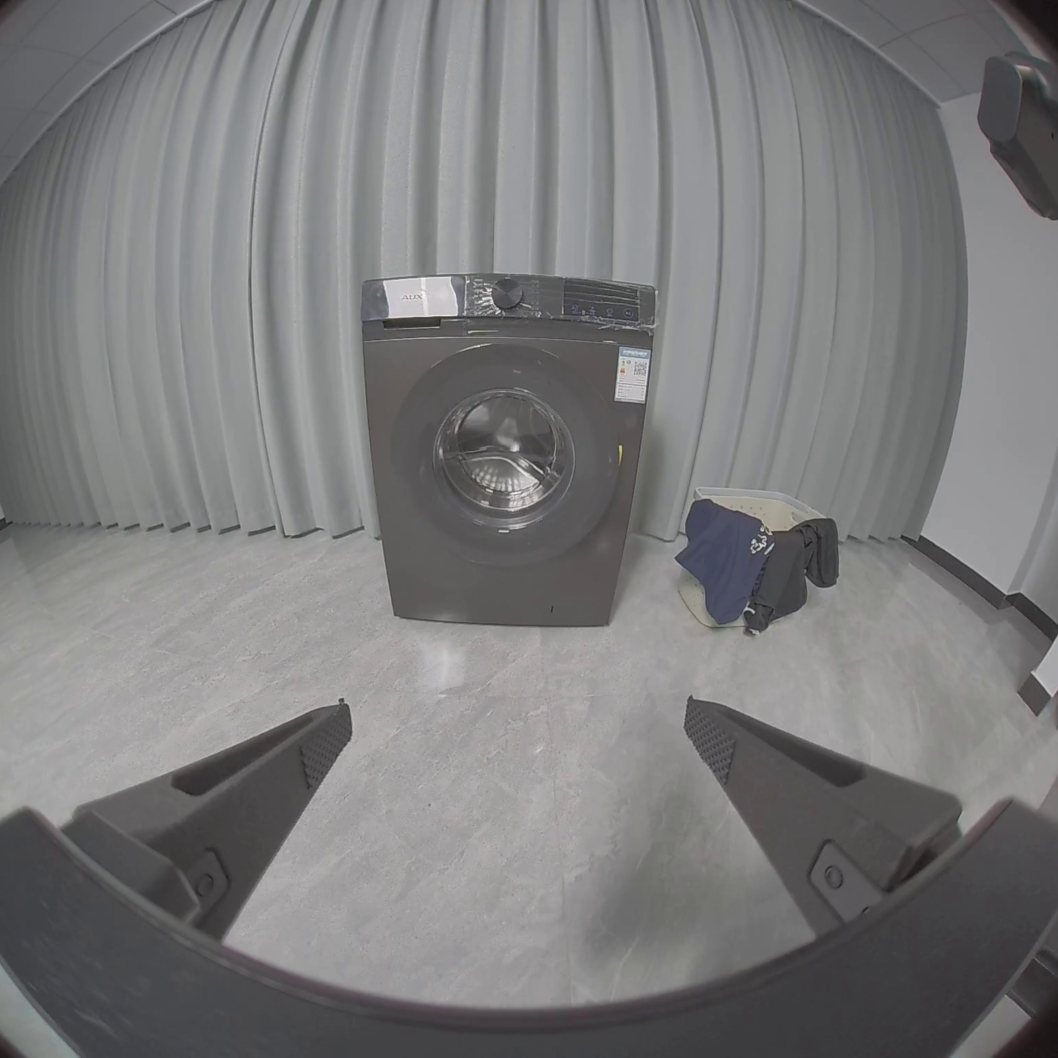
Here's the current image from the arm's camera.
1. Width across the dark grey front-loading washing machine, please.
58.4 cm
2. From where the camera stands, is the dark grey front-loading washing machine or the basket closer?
The dark grey front-loading washing machine
